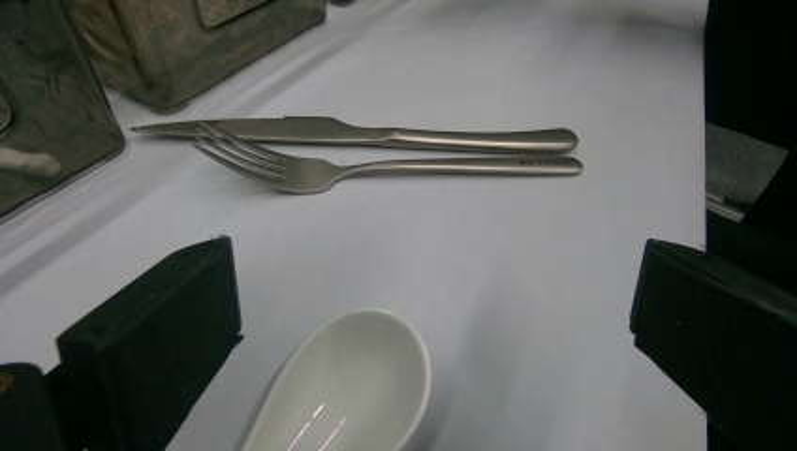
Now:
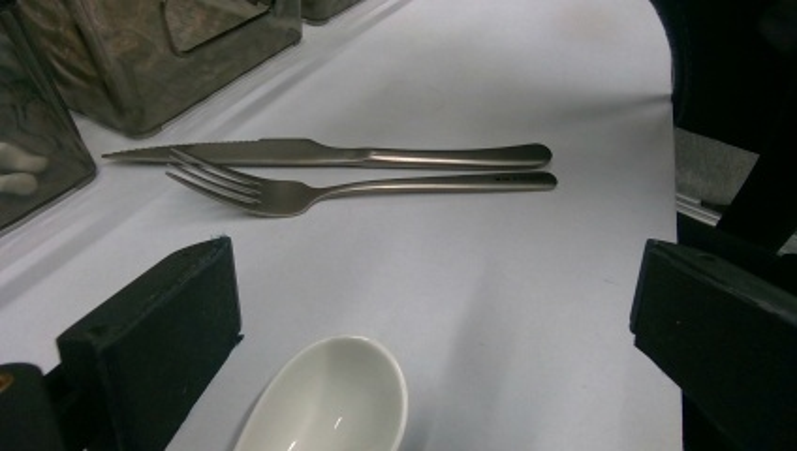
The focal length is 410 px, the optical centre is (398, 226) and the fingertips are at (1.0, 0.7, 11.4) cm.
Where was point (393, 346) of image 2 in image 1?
[415, 321]
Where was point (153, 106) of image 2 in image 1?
[180, 82]
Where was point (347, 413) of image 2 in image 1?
[366, 391]
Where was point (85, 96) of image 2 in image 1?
[115, 70]
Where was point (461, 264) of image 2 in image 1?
[483, 246]
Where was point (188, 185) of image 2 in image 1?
[216, 158]
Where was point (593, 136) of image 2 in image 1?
[620, 122]
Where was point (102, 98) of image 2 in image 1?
[132, 73]
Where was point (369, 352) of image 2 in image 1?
[391, 325]
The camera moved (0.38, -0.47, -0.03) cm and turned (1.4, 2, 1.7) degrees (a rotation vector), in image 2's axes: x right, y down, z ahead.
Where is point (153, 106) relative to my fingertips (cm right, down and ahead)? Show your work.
Match in image 1: (180, 82)
Lens distortion: small
Without the rotation = (180, 82) rotated by (-1.4, -2, -1.7) degrees = (159, 97)
Parallax in y = 97 - 106 = -9 px, too small to triangulate
Depth: about 21.0 cm
Right of the camera: about -12.7 cm
Down from the camera: about -6.2 cm
Offset = (right, down, depth) - fingertips = (-12.7, -6.2, 21.0) - (1.0, 0.7, 11.4) = (-13.7, -6.9, 9.6) cm
Between the fingers? no
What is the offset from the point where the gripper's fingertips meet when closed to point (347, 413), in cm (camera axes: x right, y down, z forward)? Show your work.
Match in image 1: (366, 391)
Lens distortion: small
Without the rotation = (366, 391) rotated by (-1.4, -2, -1.7) degrees = (356, 404)
Parallax in x = 356 - 347 = 9 px, too small to triangulate
Depth: about 13.5 cm
Right of the camera = (x - centre x) * depth / focal length = (347 - 398) * 13.5 / 410 = -1.7 cm
Down from the camera = (y - centre y) * depth / focal length = (413 - 226) * 13.5 / 410 = 6.2 cm
Offset = (right, down, depth) - fingertips = (-1.7, 6.2, 13.5) - (1.0, 0.7, 11.4) = (-2.7, 5.5, 2.1) cm
Between the fingers? no
